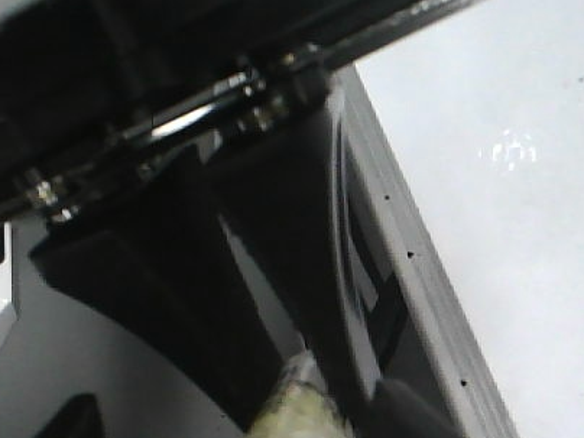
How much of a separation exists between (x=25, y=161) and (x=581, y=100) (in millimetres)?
244

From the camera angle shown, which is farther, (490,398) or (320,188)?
(490,398)

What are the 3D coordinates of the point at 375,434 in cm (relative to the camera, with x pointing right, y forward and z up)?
(1.3, 10.7, -3.3)

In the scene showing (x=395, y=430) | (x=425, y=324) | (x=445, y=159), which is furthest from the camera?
(x=445, y=159)

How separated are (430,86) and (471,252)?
0.297 ft

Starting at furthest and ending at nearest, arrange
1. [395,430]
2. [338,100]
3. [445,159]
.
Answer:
[445,159] → [338,100] → [395,430]

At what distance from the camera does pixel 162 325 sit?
13.5 cm

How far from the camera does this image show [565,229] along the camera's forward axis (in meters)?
0.284

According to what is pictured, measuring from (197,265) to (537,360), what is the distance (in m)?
0.181

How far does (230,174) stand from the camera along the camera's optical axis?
0.117 m

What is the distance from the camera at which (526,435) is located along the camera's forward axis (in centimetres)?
26.6

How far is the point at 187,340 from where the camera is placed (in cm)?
13.6

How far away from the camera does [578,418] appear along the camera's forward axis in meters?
0.257

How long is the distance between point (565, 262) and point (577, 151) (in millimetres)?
46

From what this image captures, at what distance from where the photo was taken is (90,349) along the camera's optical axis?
111.9 cm

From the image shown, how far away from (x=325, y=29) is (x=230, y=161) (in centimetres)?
2.6

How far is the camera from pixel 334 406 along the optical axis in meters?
0.138

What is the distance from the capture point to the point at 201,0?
0.108 metres

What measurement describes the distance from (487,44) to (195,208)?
0.235 m

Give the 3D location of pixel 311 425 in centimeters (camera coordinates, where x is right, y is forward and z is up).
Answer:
(0.3, 11.5, -3.4)

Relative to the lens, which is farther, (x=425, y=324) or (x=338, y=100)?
(x=425, y=324)

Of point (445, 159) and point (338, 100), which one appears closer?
point (338, 100)

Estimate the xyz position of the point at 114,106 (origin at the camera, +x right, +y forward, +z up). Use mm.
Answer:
(-29, 115, 18)
